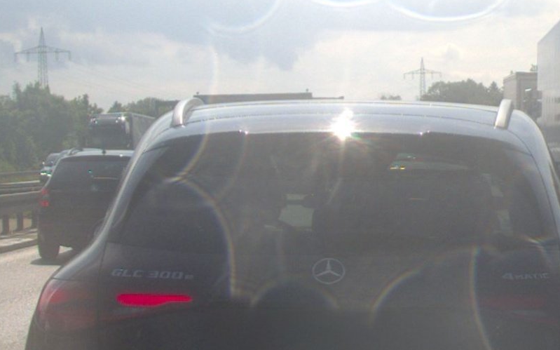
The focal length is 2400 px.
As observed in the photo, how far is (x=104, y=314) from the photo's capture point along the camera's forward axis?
6348 millimetres

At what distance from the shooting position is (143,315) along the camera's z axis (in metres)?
6.44

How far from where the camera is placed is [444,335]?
6.32m

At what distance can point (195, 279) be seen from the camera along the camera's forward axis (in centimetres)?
640

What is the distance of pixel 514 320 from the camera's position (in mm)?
6324

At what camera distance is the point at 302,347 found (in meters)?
6.32

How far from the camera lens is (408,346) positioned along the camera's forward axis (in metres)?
6.30

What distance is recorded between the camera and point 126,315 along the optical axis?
6467 millimetres

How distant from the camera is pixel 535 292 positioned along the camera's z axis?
253 inches
